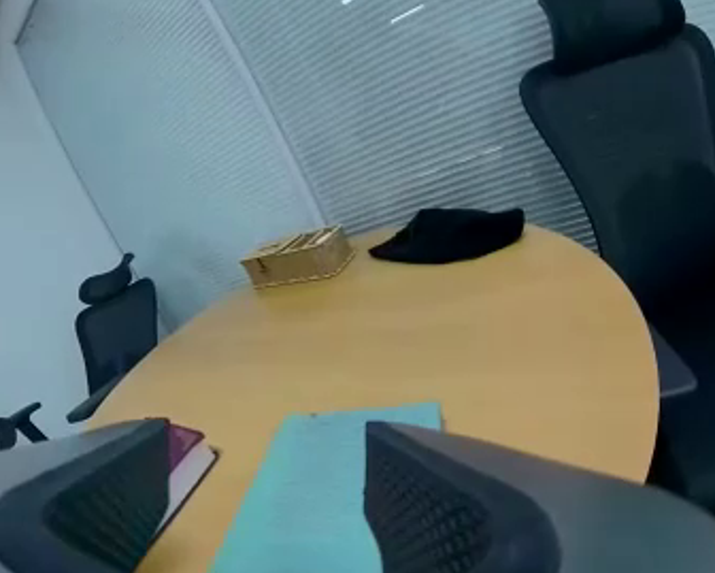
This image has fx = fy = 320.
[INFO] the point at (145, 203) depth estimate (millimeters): 1067
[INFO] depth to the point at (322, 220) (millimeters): 955
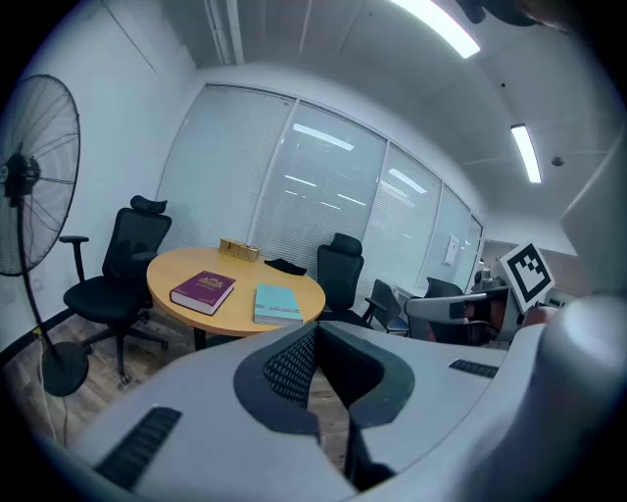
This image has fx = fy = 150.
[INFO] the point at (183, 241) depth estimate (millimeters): 1098
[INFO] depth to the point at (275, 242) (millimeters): 1303
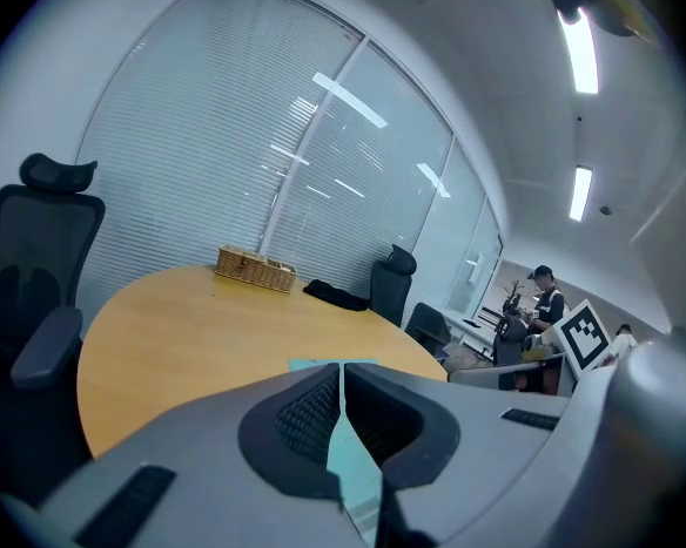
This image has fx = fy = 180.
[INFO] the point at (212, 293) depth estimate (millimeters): 421
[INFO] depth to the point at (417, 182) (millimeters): 1169
